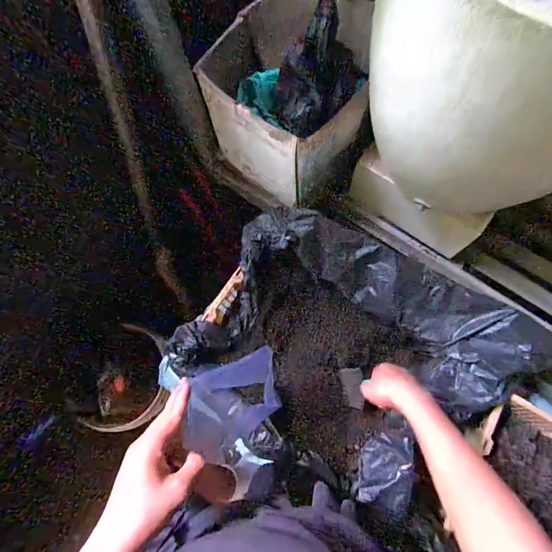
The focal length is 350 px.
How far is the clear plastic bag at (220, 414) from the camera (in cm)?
67.2
